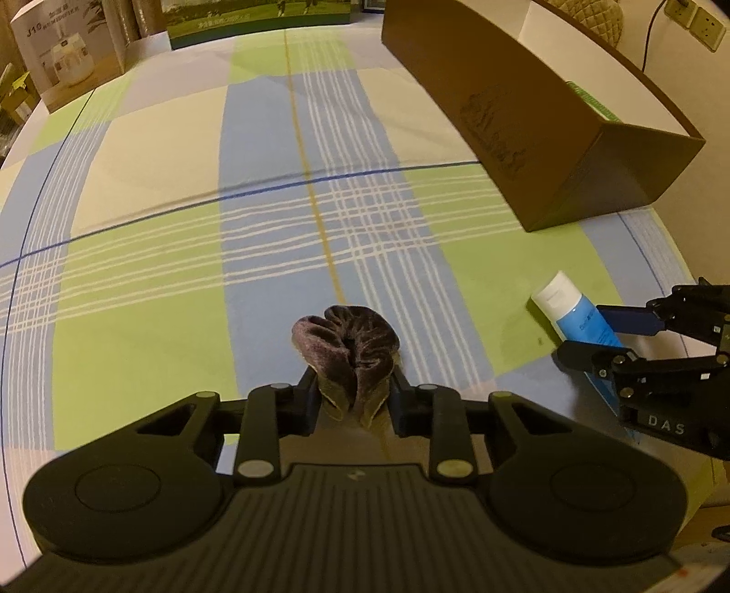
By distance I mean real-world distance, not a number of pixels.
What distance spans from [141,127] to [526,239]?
1.250ft

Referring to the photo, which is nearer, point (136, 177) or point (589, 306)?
point (589, 306)

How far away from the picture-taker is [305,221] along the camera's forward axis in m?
0.23

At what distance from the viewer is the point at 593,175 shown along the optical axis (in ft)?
0.62

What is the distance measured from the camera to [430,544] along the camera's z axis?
4.1 centimetres

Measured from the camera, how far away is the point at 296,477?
58 millimetres

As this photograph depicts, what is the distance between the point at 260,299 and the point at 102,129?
0.30 meters

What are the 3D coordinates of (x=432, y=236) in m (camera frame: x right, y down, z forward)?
(0.053, -0.038, 0.235)

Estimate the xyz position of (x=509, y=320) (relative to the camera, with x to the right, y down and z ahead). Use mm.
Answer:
(101, 20, 209)

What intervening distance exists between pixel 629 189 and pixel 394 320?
0.26m

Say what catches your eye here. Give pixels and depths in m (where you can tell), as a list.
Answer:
- brown box [524, 114]: 0.201 m
- dark purple velvet scrunchie [348, 342]: 0.145 m
- wall socket [698, 27]

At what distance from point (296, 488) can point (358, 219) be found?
202mm

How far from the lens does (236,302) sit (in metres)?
0.20

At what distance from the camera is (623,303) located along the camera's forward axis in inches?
8.74

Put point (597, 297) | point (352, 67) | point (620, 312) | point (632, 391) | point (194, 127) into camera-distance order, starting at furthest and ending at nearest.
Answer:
point (352, 67) > point (194, 127) > point (597, 297) > point (620, 312) > point (632, 391)

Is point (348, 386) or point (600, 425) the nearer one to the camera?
point (348, 386)

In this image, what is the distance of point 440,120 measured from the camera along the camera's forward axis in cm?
29.9

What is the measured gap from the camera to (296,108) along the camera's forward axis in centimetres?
29.0
